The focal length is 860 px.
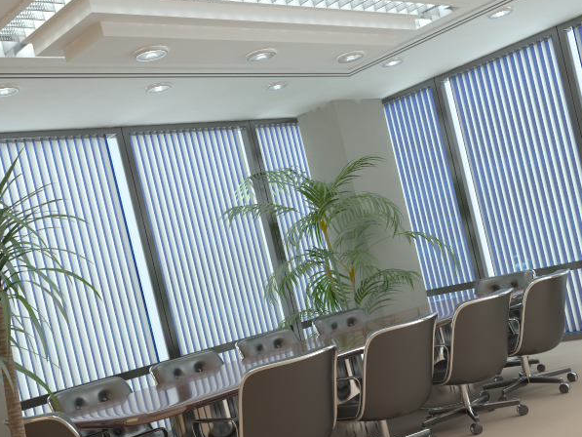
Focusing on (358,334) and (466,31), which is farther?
(466,31)

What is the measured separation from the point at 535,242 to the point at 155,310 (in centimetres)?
396

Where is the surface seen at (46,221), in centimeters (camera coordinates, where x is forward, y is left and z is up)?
(771, 217, -4)

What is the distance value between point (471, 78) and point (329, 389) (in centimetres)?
554

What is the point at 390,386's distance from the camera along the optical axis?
4.85 m

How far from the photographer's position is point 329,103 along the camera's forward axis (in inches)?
373

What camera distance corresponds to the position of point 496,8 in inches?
282

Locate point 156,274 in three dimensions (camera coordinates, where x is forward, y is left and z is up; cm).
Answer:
(823, 128, -54)

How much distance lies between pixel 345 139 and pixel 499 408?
13.5 feet

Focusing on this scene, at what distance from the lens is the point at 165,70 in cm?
674

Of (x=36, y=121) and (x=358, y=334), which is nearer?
(x=358, y=334)

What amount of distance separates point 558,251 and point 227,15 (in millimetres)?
4743

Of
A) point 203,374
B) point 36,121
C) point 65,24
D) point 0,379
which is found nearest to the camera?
point 0,379

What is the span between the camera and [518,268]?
9.12 meters

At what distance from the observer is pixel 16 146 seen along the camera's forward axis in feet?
25.4

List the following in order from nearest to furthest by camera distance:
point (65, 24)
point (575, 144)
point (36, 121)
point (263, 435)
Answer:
point (263, 435), point (65, 24), point (36, 121), point (575, 144)

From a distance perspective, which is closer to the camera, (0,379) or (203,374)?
(0,379)

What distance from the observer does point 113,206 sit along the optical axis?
8259 millimetres

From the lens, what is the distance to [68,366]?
7590mm

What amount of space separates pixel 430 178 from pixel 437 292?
130 cm

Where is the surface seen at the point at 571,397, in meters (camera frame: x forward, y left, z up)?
(5.84, -1.95, -1.24)

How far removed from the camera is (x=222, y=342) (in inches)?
342

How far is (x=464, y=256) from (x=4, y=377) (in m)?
7.59
